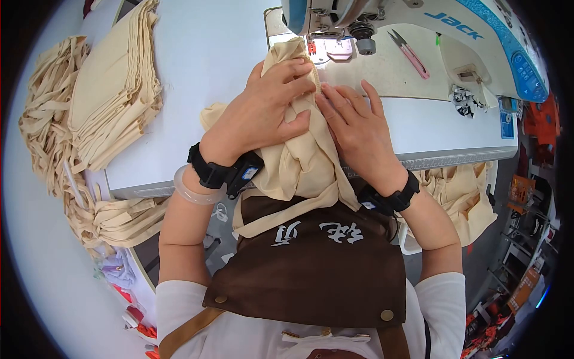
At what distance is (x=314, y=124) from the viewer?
0.757 ft

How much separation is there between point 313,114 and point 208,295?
0.263 metres

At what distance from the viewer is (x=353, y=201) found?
28.9cm

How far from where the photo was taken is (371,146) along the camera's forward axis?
20.5 cm

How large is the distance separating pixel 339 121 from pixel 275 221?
0.182 meters

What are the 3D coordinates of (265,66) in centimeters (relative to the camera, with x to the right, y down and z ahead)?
(-2.8, -14.7, 21.4)

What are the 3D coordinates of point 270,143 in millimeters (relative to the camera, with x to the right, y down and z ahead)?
(-18, -40, 214)

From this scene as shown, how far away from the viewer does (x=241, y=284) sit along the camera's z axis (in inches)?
7.18

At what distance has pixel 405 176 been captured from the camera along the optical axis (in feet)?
0.715

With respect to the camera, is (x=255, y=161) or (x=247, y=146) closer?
(x=247, y=146)

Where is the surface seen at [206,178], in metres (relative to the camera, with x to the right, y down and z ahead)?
(-0.094, 0.002, 0.206)

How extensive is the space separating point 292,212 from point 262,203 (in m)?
0.164

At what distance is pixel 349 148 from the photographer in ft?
0.694

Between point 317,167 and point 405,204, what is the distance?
0.141 metres

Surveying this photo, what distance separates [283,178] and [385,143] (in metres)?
0.141

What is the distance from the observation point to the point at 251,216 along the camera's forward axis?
1.459 feet

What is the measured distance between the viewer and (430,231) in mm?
220

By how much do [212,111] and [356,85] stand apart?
0.211 m

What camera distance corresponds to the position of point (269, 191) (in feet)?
0.834
